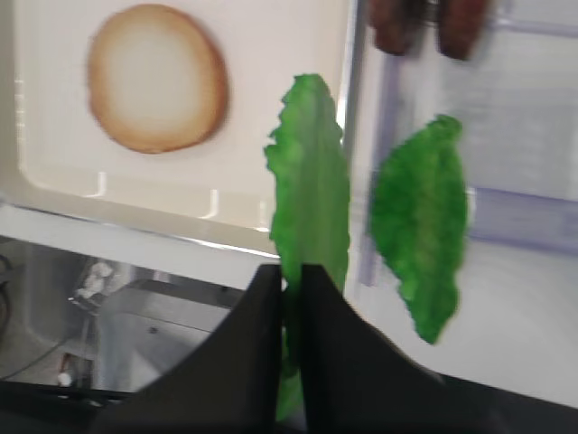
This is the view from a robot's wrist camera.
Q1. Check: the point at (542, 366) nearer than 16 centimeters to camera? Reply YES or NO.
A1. NO.

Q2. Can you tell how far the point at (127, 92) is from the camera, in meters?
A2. 0.293 meters.

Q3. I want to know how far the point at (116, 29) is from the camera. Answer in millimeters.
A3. 288 millimeters.

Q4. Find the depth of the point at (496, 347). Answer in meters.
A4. 0.295 meters.

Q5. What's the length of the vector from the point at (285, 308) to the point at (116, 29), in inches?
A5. 9.9 inches.

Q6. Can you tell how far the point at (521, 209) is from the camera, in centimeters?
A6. 27.7 centimeters.

